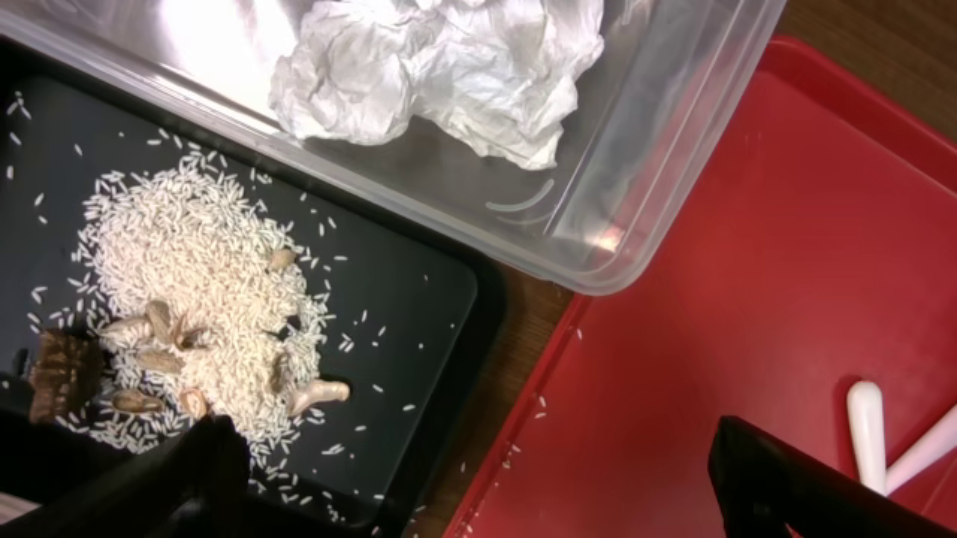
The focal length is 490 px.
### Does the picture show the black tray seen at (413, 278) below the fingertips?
No.

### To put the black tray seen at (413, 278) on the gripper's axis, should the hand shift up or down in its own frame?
Down.

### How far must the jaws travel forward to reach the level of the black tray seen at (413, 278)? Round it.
0.16 meters.

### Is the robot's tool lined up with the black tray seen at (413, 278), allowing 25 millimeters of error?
No.

